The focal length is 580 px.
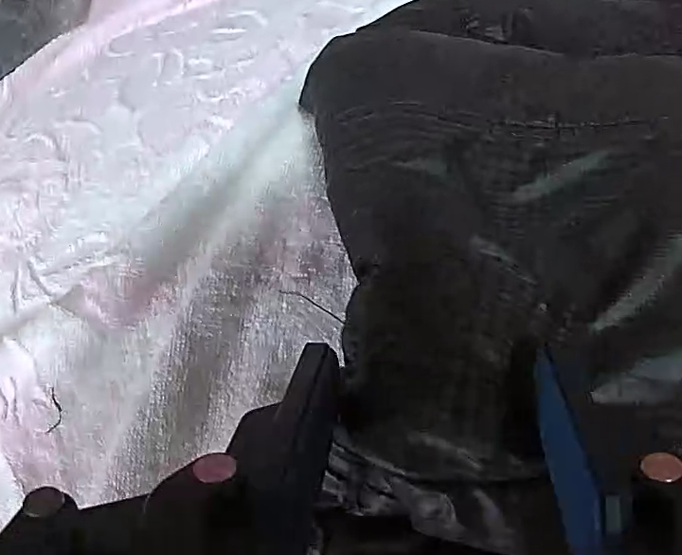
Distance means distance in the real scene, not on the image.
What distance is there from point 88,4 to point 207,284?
0.360 meters

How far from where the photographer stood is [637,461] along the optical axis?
0.251ft

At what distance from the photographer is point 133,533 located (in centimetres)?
7.6

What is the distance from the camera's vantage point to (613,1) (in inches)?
9.50

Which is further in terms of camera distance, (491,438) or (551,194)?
(551,194)

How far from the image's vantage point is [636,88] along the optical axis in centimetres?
17.7

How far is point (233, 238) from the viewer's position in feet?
0.758

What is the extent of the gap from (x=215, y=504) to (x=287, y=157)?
0.194 metres

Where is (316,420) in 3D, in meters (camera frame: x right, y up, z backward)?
(-0.005, -0.026, -0.105)

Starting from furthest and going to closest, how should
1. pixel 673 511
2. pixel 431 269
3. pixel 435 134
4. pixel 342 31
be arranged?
pixel 342 31 → pixel 435 134 → pixel 431 269 → pixel 673 511

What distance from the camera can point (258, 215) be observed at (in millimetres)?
235

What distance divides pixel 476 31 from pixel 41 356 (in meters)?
0.237

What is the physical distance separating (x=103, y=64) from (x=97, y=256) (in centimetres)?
17.9

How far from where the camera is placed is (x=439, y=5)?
260 millimetres

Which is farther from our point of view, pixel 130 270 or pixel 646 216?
pixel 130 270

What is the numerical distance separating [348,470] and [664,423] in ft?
0.246

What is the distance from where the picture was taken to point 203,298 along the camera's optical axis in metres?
0.217

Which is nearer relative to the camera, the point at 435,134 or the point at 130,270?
the point at 435,134

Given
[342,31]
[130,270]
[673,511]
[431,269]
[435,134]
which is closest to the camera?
[673,511]

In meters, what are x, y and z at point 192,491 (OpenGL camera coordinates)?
(-0.022, -0.030, -0.077)

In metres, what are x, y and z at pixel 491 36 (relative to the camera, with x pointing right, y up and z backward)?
(0.067, 0.110, -0.244)

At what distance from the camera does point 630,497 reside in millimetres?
70

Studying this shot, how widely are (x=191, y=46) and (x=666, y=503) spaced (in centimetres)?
35.1
